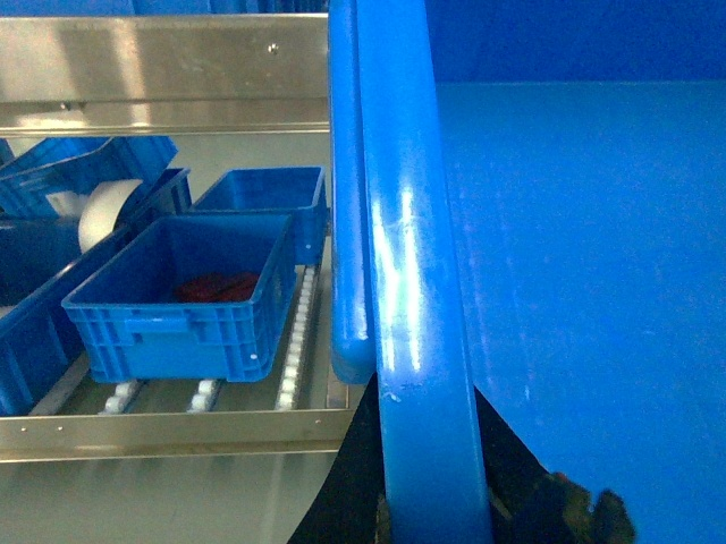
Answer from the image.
Looking at point x=186, y=425 and the roller-track shelf near x=289, y=341, what sits nearer the lens is point x=186, y=425.
Point x=406, y=317 is at a depth of 83 millimetres.
The 3D distance between point x=368, y=171 and the roller-track shelf near x=289, y=341 comes to 913 millimetres.
Between point x=118, y=363 and point x=643, y=96, the distance is 851 millimetres.
